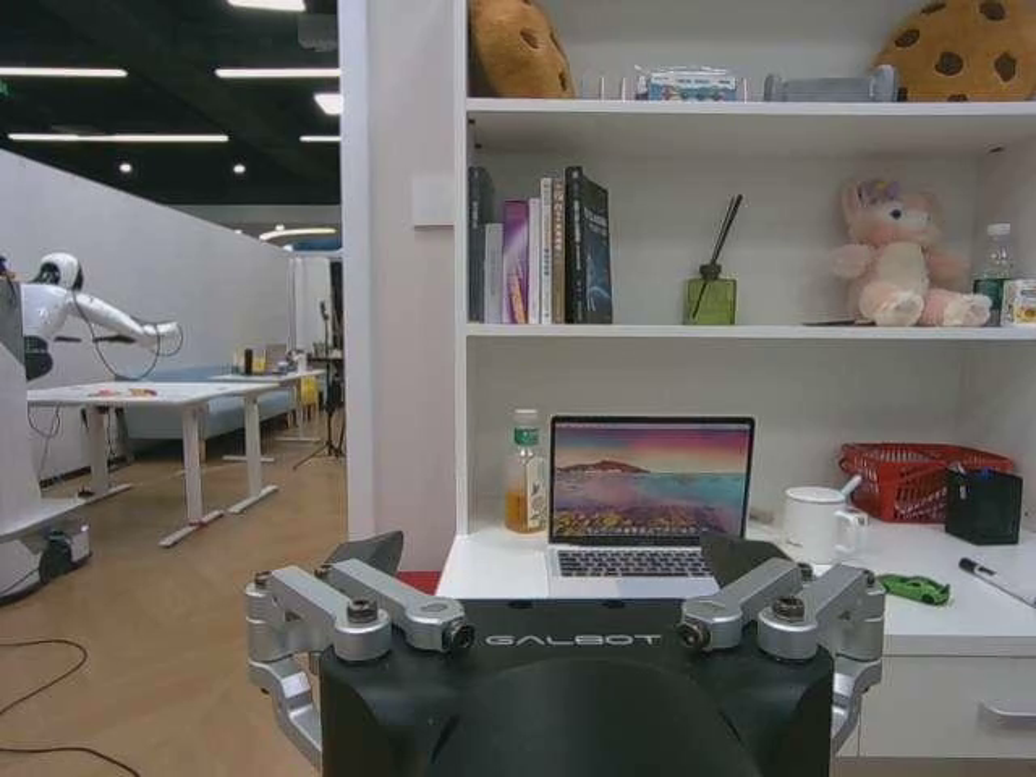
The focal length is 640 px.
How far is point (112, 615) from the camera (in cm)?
244.5
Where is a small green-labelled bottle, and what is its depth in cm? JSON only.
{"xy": [709, 303], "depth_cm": 120.3}
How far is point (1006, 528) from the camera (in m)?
1.003
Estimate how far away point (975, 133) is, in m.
1.059
